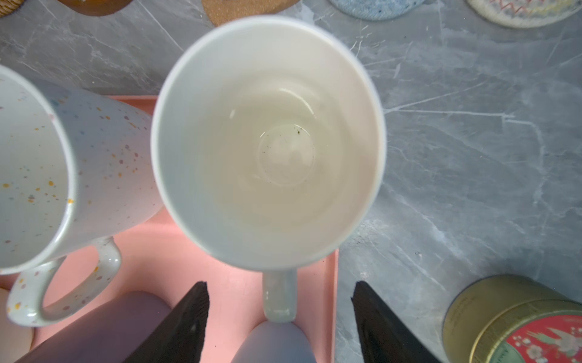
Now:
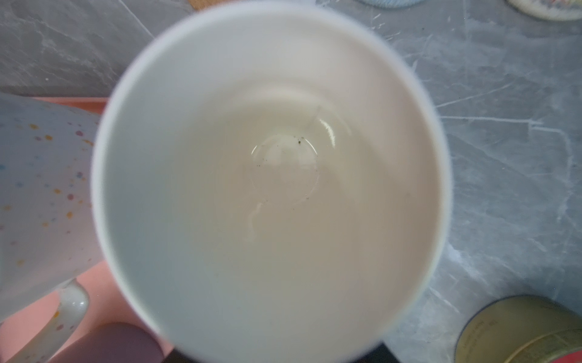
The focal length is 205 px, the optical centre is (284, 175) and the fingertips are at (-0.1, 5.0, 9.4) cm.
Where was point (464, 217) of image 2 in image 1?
[447, 200]
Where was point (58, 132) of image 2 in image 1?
[113, 114]
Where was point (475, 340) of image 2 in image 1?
[459, 315]
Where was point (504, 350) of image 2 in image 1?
[482, 319]
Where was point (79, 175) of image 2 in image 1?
[126, 147]
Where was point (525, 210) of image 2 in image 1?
[503, 195]
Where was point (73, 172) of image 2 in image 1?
[123, 144]
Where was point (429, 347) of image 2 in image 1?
[418, 323]
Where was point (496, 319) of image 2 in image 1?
[477, 295]
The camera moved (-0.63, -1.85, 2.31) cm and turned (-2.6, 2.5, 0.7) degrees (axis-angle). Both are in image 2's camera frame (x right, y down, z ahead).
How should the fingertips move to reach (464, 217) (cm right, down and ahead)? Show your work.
Match in image 1: (447, 200)
Lens distortion: small
With the camera's turn undone = (447, 200) rotated by (2.6, -2.5, -0.7) degrees = (432, 188)
Parallax in x = 432 - 464 = -32 px
Pixels from centre = 432 - 284 = 148 px
Depth = (focal length * move right - pixels from centre * move ahead) / parallax = (205 * (-0.63) - 148 * 2.31) / (-32) = (-129.15 - 341.88) / (-32) = -471.03 / (-32) = 14.7 cm
Right of the camera ≈ 13.0 cm
Down from the camera ≈ 2.8 cm
Offset = (right, down, depth) - fingertips = (13.0, 2.8, 14.7) - (-0.1, 5.0, 9.4) = (13.1, -2.2, 5.3) cm
Between the fingers? no
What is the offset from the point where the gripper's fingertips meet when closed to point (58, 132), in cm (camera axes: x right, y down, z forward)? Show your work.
Match in image 1: (113, 114)
Lens distortion: small
With the camera's turn undone = (113, 114) rotated by (2.6, -2.5, -0.7) degrees = (94, 103)
Parallax in x = 94 - 58 = 36 px
Pixels from centre = 94 - 284 = -190 px
Depth = (focal length * move right - pixels from centre * move ahead) / parallax = (205 * (-0.63) - (-190) * 2.31) / 36 = (-129.15 - (-438.9)) / 36 = 309.75 / 36 = 8.6 cm
Right of the camera = (x - centre x) * depth / focal length = (58 - 284) * 8.6 / 205 = -9.5 cm
Down from the camera = (y - centre y) * depth / focal length = (132 - 175) * 8.6 / 205 = -1.8 cm
Offset = (right, down, depth) - fingertips = (-9.5, -1.8, 8.6) - (-0.1, 5.0, 9.4) = (-9.4, -6.8, -0.8) cm
Between the fingers? no
